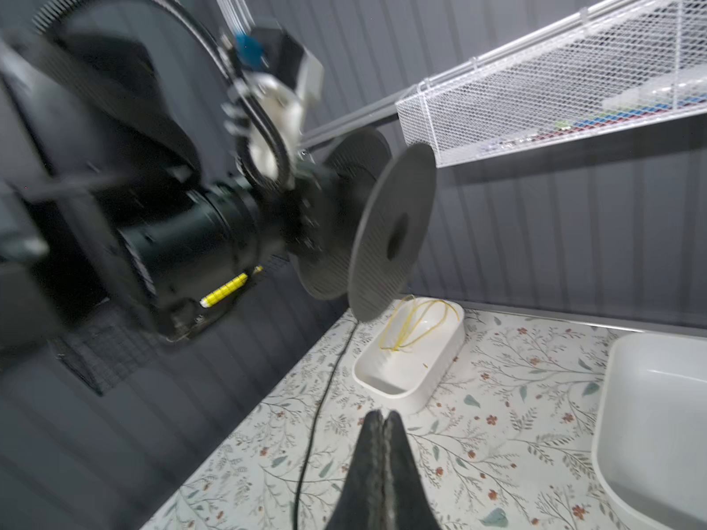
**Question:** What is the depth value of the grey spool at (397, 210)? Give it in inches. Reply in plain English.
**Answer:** Depth: 11.9 in.

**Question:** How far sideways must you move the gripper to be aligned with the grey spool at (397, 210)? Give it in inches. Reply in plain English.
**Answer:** 0.7 in to the right or so.

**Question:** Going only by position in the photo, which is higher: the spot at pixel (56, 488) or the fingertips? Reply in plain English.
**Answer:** The fingertips are higher in the photo.

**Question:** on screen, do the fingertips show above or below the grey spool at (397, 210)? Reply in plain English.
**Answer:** The fingertips appear below the grey spool at (397, 210) in the picture.

